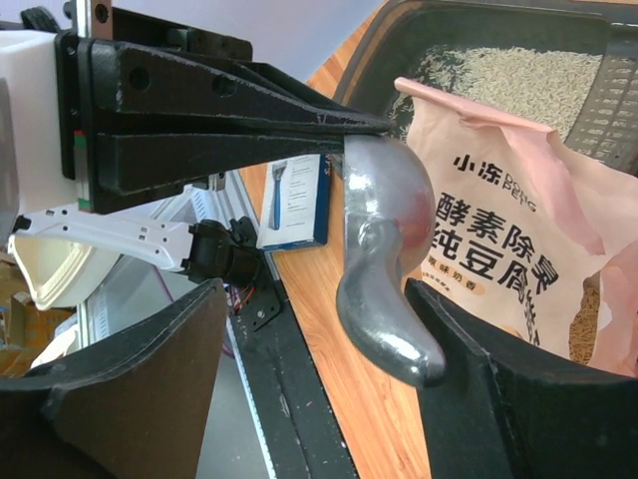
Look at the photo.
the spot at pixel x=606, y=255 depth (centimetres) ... 23
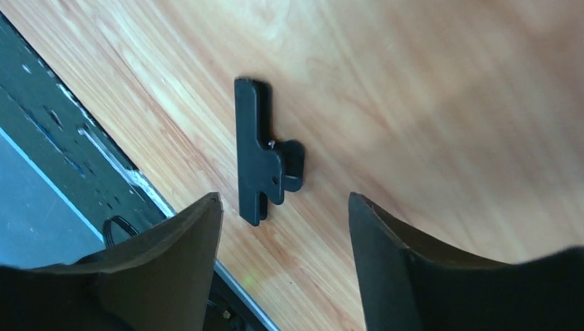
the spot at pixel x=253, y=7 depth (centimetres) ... 16
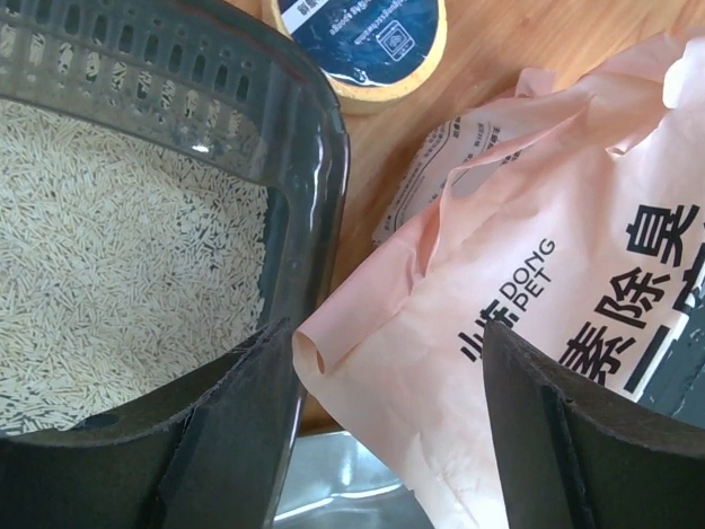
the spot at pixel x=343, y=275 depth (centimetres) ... 32
